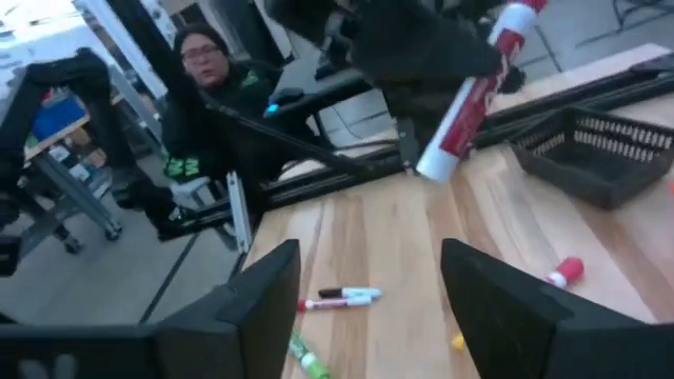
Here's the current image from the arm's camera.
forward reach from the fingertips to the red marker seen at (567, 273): 190 millimetres.
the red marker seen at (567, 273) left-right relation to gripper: Right.
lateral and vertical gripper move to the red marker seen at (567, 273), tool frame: Right 215 millimetres, then down 138 millimetres.
